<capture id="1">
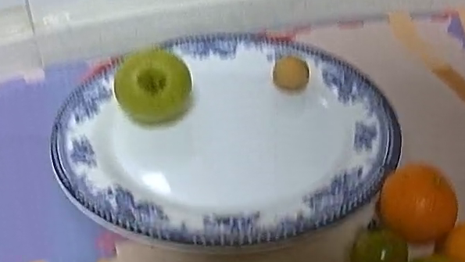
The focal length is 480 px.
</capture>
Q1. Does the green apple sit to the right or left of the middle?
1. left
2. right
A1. 1. left

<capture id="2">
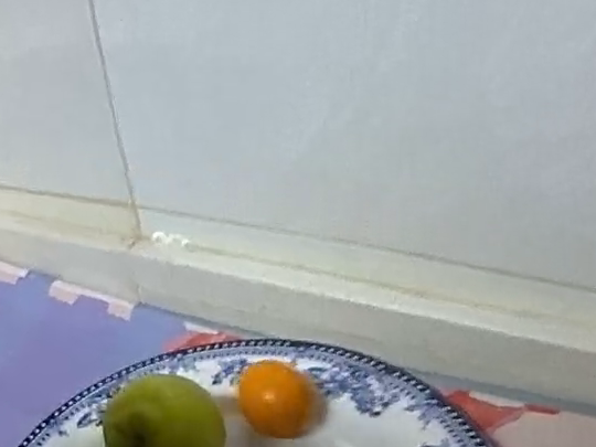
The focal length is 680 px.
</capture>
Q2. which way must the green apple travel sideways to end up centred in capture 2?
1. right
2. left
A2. 1. right

